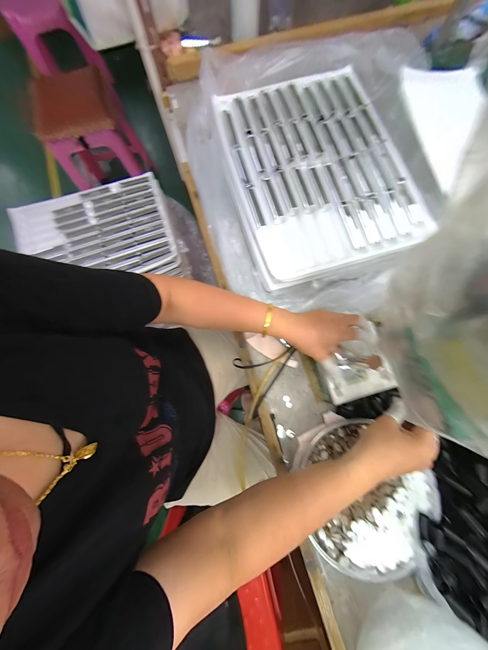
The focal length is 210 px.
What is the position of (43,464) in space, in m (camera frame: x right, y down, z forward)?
(-0.164, 0.114, 0.169)

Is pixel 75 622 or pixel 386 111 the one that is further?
pixel 386 111

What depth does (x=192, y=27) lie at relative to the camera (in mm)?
548

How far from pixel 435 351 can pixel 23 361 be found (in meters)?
0.33

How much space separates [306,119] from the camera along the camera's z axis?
41.2 cm

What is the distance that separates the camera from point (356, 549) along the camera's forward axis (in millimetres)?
335

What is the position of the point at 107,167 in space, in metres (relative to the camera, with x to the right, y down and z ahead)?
(-0.907, -1.049, 1.374)

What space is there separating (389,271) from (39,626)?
1.722ft

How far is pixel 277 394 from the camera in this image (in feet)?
1.36

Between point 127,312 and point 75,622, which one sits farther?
point 127,312

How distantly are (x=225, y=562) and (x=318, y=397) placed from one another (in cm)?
27.6

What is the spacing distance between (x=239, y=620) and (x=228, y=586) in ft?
1.51

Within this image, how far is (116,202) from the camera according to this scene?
0.62 meters

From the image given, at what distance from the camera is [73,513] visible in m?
0.17

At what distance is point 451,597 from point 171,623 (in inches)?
15.95

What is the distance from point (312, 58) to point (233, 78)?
172 mm

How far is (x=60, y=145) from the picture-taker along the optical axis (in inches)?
32.52

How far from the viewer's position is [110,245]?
587 mm

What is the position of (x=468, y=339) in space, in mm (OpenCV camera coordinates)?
(162, 10, 149)

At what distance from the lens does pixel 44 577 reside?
14.1 cm

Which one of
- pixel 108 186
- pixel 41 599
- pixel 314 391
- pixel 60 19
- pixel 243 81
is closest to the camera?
pixel 41 599

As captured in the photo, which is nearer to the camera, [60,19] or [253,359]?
[253,359]

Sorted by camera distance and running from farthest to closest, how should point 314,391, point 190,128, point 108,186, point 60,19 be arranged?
point 60,19
point 108,186
point 190,128
point 314,391
